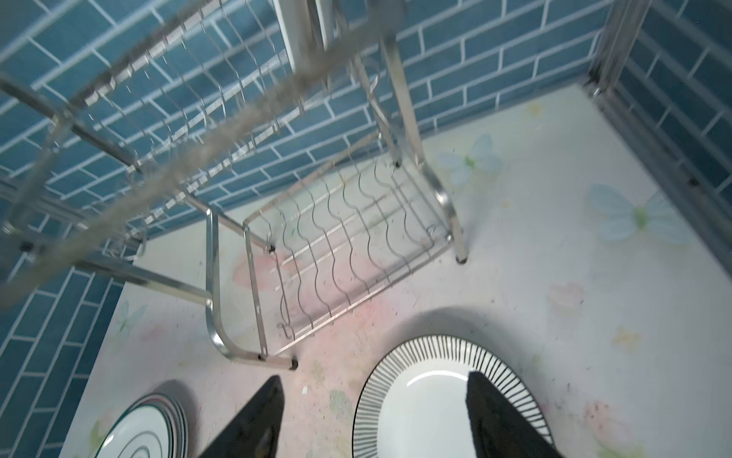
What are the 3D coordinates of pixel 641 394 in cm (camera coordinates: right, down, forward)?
(28.8, 15.4, 27.0)

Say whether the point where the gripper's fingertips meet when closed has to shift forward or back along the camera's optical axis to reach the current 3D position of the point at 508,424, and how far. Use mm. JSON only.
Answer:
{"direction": "back", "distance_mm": 26}

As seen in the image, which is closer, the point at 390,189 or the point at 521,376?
the point at 521,376

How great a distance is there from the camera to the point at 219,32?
38.2 centimetres

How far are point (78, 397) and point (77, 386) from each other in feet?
0.073

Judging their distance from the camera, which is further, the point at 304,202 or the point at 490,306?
the point at 304,202

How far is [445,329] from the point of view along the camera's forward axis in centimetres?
36.3

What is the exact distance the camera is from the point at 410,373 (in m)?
0.326

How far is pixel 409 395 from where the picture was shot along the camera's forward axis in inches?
12.74

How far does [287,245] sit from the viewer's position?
0.539 m

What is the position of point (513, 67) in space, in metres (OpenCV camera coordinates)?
(0.265, -0.291, 0.472)

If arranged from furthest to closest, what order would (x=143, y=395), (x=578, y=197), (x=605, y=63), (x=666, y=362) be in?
(x=143, y=395) > (x=605, y=63) > (x=578, y=197) > (x=666, y=362)

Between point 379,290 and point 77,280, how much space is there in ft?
2.498

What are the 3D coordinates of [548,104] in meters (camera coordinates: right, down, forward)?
(0.326, -0.226, 0.469)

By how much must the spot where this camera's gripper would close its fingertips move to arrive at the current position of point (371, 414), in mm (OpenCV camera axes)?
(1, 151, 218)

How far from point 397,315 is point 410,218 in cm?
16.1

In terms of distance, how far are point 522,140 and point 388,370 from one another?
422 mm

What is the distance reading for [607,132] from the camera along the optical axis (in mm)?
409

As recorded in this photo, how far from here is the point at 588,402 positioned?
0.281 meters

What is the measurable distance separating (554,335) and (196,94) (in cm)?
65.2

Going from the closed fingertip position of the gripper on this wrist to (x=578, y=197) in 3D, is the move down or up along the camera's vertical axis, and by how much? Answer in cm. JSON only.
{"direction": "up", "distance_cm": 10.6}

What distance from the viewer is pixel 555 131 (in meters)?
0.441

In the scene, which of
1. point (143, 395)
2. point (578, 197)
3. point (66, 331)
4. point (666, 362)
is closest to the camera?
point (666, 362)

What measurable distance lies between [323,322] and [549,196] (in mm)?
405

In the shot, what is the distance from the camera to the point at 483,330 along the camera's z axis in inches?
13.63

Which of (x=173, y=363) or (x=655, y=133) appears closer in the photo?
(x=655, y=133)

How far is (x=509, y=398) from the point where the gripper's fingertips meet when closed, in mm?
257
